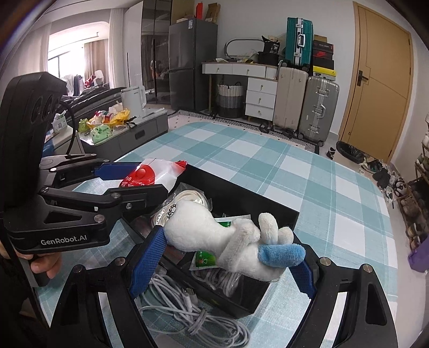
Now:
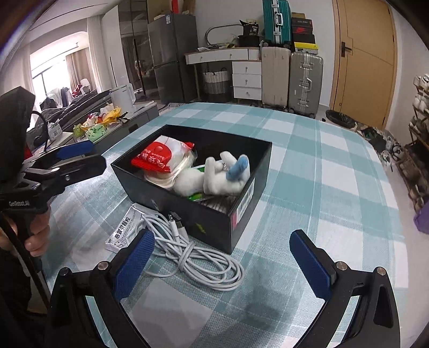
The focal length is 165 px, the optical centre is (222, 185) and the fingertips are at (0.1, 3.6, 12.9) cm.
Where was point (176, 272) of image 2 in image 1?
[183, 331]
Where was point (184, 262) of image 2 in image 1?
[196, 331]
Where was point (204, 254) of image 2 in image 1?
[214, 321]
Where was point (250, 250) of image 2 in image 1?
[257, 315]
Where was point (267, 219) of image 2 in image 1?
[277, 286]
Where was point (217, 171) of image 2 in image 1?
[248, 245]
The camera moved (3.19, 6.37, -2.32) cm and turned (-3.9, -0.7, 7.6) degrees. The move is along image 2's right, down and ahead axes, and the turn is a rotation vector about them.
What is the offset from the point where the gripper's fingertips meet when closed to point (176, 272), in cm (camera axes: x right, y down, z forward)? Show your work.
Match in image 1: (183, 331)
Lens distortion: too large to triangulate
Depth ≈ 16.5 cm
Right of the camera ≈ -5.3 cm
Down from the camera ≈ 10.0 cm
From the fingertips = (right, down, depth) - fingertips = (-5.3, 10.0, 16.5) - (0.1, 3.6, 12.9) = (-5.4, 6.4, 3.6) cm
If I closed now, would that point be between the fingertips? no
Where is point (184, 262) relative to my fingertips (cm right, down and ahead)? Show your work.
Match in image 1: (196, 331)
Lens distortion: too large to triangulate
Depth ≈ 15.0 cm
Right of the camera ≈ -3.8 cm
Down from the camera ≈ 7.8 cm
From the fingertips = (right, down, depth) - fingertips = (-3.8, 7.8, 15.0) - (0.1, 3.6, 12.9) = (-3.9, 4.2, 2.1) cm
If I closed now, would that point be between the fingertips? no
